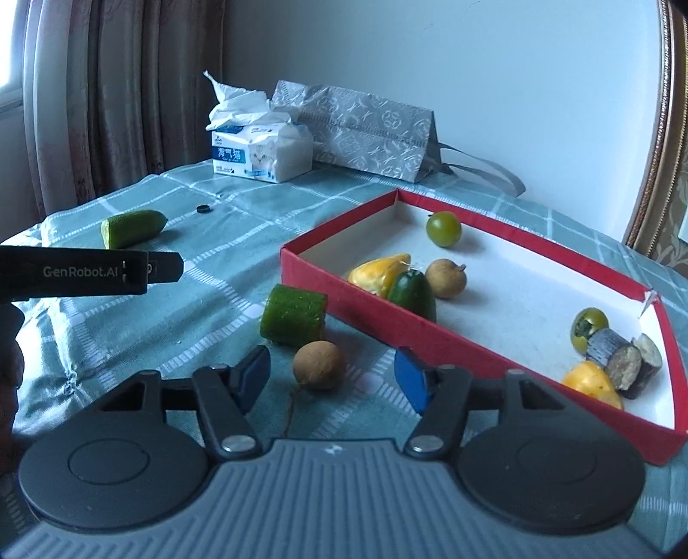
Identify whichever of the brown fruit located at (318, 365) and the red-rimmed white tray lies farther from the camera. red-rimmed white tray
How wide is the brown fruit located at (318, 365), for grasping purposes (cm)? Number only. 2.7
